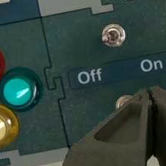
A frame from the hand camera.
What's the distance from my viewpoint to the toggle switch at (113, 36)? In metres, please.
0.247m
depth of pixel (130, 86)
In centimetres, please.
25.4cm
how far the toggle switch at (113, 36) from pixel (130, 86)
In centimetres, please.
4.0cm
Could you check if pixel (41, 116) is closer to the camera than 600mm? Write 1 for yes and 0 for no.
1
